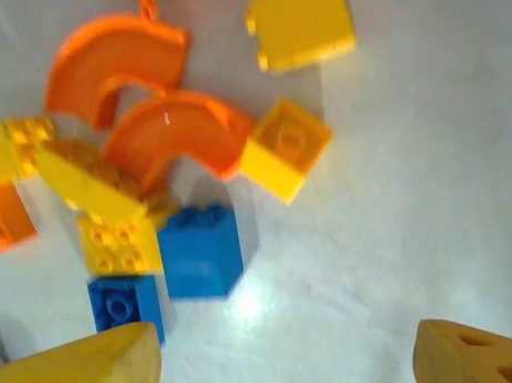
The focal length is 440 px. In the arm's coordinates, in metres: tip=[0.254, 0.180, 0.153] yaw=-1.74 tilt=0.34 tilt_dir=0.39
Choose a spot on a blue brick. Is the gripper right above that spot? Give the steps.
Blue brick: at (200, 251)
Going straight down, the gripper lands at: (334, 201)
Offset right in the image: about -0.063 m
Offset up in the image: about -0.020 m
Image right, in the arm's axes = (cos(yaw), sin(yaw)) = (cos(-1.74), sin(-1.74)) = (-0.168, -0.986)
Image up, in the arm's axes = (-sin(yaw), cos(yaw)) = (0.986, -0.168)
Move = offset right * image right + offset up * image up = -0.063 * (-0.168, -0.986) + (-0.020) * (0.986, -0.168) = (-0.009, 0.065) m
Target = tip + move = (0.254, 0.180) + (-0.009, 0.065) = (0.245, 0.245) m
Distance to move = sqrt((-0.009)^2 + 0.065^2) = 0.066 m
Lined up (within 0.02 m)? 0.066 >= 0.02, so no
